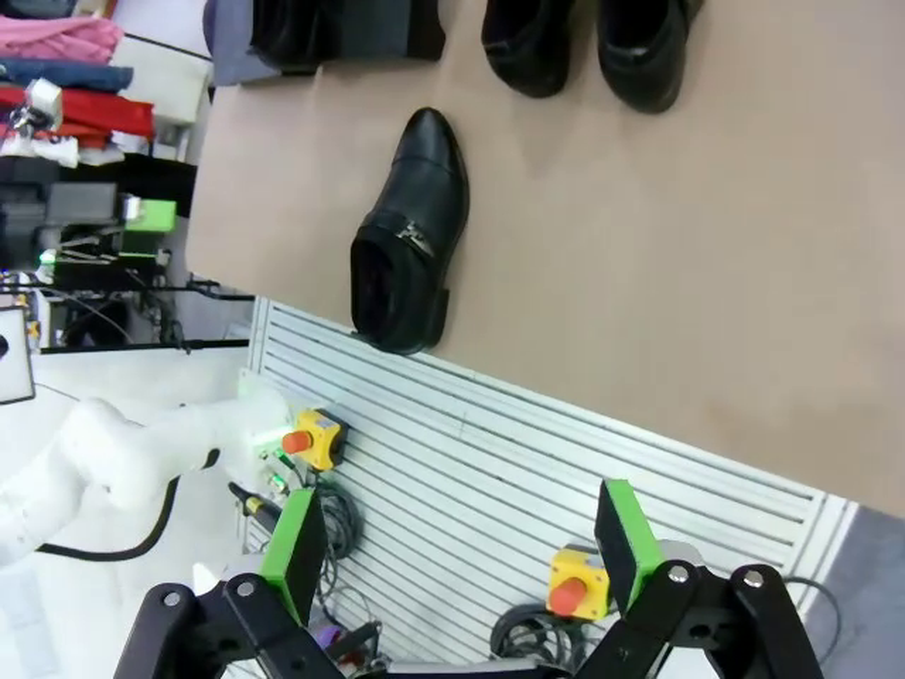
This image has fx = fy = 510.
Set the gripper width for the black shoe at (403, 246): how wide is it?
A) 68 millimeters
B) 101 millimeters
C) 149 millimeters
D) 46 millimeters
B)
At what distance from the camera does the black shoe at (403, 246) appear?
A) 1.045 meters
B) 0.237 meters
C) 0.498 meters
C)
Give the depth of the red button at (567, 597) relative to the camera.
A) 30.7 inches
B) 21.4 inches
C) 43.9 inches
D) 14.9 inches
B)
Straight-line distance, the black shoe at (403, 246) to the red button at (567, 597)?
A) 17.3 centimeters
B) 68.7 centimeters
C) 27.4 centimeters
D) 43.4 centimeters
D)
